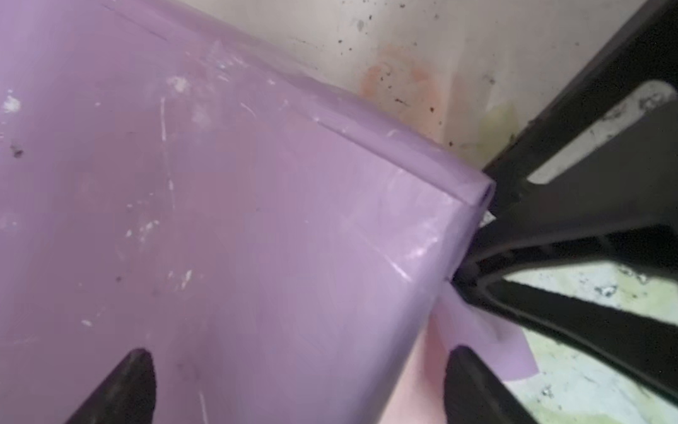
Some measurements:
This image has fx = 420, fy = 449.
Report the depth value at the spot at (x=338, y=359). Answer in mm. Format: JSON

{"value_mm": 100}

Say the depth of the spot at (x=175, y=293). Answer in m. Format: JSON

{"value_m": 0.109}

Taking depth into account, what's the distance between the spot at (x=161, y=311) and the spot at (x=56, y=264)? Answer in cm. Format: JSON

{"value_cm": 3.6}

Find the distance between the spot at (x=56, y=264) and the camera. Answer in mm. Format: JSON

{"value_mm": 117}

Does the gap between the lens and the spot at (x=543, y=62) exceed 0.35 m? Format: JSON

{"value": false}

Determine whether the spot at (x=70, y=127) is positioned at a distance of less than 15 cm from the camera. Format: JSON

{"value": true}

